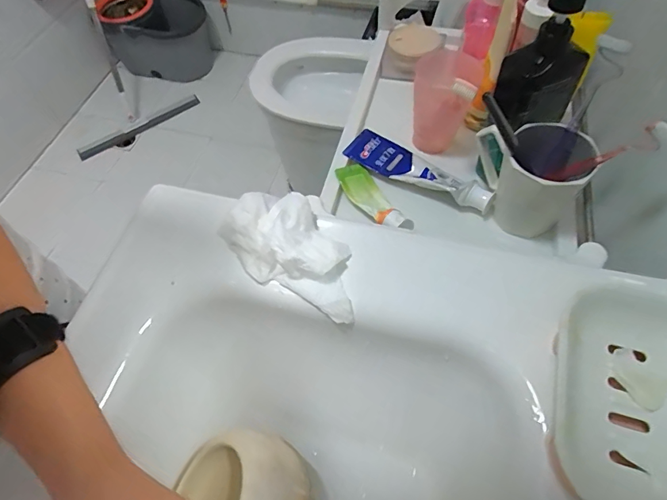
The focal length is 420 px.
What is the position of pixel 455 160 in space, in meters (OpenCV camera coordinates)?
(0.161, -0.119, 0.560)

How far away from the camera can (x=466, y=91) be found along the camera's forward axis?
44.6 centimetres

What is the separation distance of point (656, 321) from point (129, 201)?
167.5 cm

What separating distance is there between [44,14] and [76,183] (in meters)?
0.564

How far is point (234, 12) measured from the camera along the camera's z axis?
1.650 metres

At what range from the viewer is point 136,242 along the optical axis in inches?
15.07

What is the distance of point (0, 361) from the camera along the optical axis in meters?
0.249

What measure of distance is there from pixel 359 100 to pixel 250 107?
685mm

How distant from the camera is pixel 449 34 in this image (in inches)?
27.55

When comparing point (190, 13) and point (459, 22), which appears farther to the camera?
point (190, 13)

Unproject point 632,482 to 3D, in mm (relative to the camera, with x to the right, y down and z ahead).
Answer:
(173, 135, 246)

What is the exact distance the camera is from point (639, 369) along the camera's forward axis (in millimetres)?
280

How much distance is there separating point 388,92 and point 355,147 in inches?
7.71

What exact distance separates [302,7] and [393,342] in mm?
1614

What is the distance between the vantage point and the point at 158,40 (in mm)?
1686

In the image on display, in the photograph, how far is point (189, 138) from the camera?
5.596 ft

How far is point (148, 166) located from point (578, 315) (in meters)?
1.639

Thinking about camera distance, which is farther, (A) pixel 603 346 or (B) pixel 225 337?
(B) pixel 225 337

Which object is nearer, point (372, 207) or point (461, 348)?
point (461, 348)

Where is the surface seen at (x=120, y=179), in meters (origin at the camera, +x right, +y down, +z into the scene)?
(-0.802, -0.265, 1.598)

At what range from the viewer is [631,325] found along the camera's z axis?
287mm

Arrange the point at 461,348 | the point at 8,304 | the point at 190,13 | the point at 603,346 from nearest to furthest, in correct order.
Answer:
the point at 8,304 → the point at 603,346 → the point at 461,348 → the point at 190,13

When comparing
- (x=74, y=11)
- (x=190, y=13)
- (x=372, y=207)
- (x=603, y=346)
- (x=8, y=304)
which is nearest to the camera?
(x=8, y=304)
